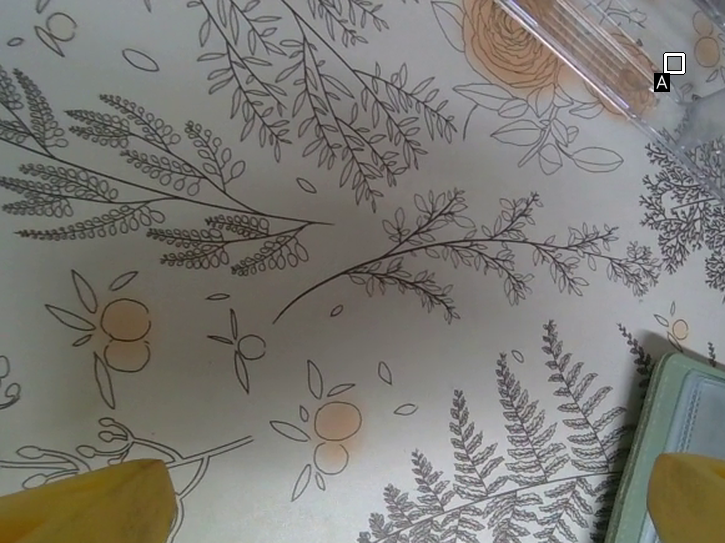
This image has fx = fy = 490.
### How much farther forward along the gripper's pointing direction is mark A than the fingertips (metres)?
Roughly 0.121 metres ahead of the tips.

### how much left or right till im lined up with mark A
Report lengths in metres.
From here, 0.094 metres right.

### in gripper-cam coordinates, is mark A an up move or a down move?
It has to go up to point at mark A.

